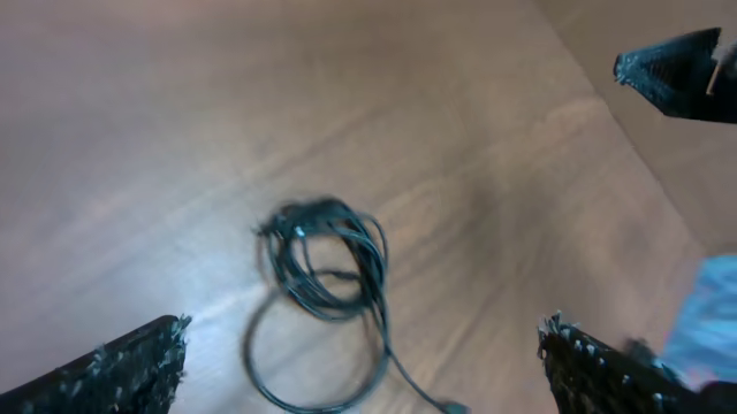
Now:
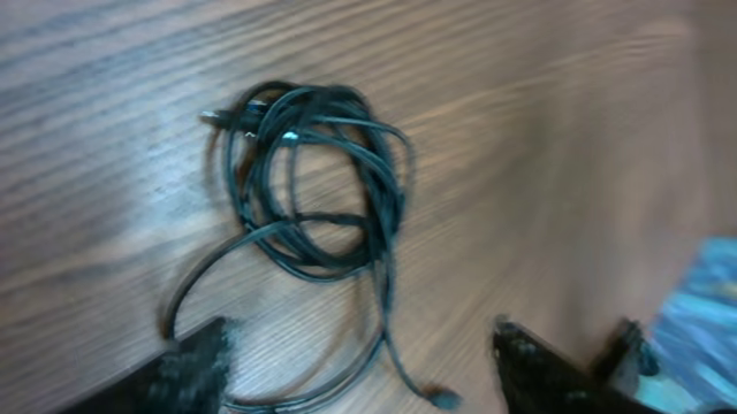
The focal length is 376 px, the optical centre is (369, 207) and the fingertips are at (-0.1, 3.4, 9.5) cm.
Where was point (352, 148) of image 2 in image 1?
[343, 232]
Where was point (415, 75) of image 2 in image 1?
[375, 180]
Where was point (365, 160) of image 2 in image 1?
[353, 238]
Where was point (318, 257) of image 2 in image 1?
[331, 300]
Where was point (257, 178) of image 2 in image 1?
[286, 257]
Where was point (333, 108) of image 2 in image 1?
[326, 212]
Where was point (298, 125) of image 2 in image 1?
[305, 225]
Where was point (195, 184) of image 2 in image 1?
[251, 266]
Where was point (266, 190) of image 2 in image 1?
[292, 262]
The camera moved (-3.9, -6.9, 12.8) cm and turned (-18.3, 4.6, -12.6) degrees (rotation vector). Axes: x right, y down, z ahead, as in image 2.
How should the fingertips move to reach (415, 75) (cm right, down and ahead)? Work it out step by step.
Same point in image 1: (375, 180)
Lens distortion: small
Without the rotation = (375, 180) rotated by (18.3, -4.6, 12.6) degrees = (364, 52)
Parallax in x = 364 - 415 = -51 px
Pixels from centre = 364 - 369 = -5 px
Depth = (focal length · move right - pixels from centre · move ahead) / parallax = (376 · (-3.9) - (-5) · 12.8) / (-51) = (-1466.4 - (-64)) / (-51) = -1402.4 / (-51) = 27.5 cm
Right of the camera = (x - centre x) · depth / focal length = (415 - 369) · 27.5 / 376 = 3.4 cm
Down from the camera = (y - centre y) · depth / focal length = (75 - 207) · 27.5 / 376 = -9.7 cm
Offset = (right, down, depth) - fingertips = (3.4, -9.7, 27.5) - (-0.1, 3.4, 9.5) = (3.5, -13.1, 18.0) cm
Between the fingers? no
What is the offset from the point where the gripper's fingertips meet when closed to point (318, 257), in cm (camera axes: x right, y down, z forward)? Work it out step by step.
Same point in image 1: (331, 300)
Lens distortion: small
Without the rotation = (331, 300) rotated by (18.3, -4.6, 12.6) degrees = (295, 166)
Parallax in y = 166 - 257 = -91 px
Pixels from centre = 166 - 207 = -41 px
Depth = (focal length · move down - pixels from centre · move ahead) / parallax = (376 · (-6.9) - (-41) · 12.8) / (-91) = (-2594.4 - (-524.8)) / (-91) = -2069.6 / (-91) = 22.7 cm
Right of the camera = (x - centre x) · depth / focal length = (318 - 369) · 22.7 / 376 = -3.1 cm
Down from the camera = (y - centre y) · depth / focal length = (257 - 207) · 22.7 / 376 = 3.0 cm
Offset = (right, down, depth) - fingertips = (-3.1, 3.0, 22.7) - (-0.1, 3.4, 9.5) = (-3.0, -0.4, 13.2) cm
Between the fingers? no
